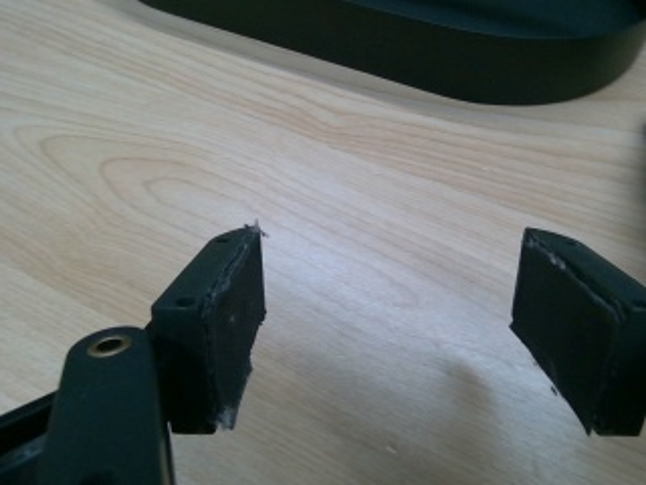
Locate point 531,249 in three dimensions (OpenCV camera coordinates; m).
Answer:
(0.043, 0.001, 0.087)

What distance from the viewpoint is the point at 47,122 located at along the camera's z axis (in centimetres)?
18.3

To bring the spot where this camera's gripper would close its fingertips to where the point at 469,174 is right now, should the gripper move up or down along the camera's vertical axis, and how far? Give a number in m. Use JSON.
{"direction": "up", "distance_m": 0.031}

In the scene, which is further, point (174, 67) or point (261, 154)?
point (174, 67)

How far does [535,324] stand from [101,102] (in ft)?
0.61

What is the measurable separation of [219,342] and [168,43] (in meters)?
0.19

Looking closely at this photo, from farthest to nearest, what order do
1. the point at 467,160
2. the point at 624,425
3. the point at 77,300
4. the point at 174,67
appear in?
the point at 174,67 → the point at 467,160 → the point at 77,300 → the point at 624,425

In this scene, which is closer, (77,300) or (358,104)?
(77,300)

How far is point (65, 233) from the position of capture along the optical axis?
0.494 ft

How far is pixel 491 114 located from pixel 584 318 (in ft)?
0.41

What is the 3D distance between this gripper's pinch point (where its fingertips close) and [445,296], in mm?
28

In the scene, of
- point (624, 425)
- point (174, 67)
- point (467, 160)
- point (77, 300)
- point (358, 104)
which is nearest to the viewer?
point (624, 425)

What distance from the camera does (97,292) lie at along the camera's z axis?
13.7cm

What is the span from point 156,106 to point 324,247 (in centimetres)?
10.0

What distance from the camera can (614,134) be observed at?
0.16 metres

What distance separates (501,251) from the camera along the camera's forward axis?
0.14 m

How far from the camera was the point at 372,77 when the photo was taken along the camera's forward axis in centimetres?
18.9

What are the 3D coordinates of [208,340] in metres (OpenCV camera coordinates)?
(-0.018, 0.015, 0.070)

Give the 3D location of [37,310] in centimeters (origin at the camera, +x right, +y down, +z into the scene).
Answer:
(-8.4, 2.0, 13.5)

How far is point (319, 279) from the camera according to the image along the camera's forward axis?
0.442ft

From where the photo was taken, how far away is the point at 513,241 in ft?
0.46

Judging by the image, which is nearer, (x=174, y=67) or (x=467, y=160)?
(x=467, y=160)

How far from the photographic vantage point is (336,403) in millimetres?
114

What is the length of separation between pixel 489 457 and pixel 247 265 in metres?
0.07

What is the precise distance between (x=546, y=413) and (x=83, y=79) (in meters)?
0.22

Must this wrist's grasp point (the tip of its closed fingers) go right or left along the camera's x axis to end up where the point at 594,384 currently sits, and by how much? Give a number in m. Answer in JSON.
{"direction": "right", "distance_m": 0.027}

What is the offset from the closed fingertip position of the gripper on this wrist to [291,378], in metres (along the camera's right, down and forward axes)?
(-0.025, 0.030, 0.007)
